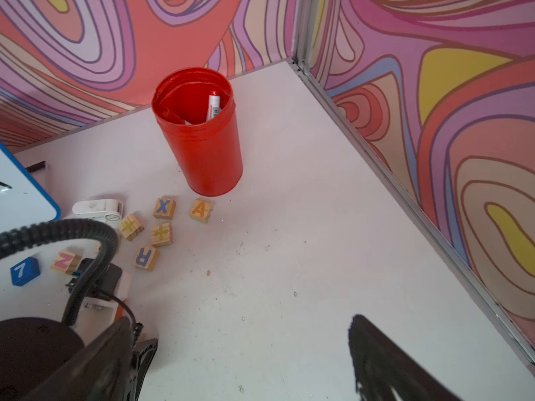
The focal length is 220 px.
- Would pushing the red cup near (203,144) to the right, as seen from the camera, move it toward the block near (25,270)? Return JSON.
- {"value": "no"}
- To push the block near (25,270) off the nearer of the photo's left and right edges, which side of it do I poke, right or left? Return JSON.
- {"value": "right"}
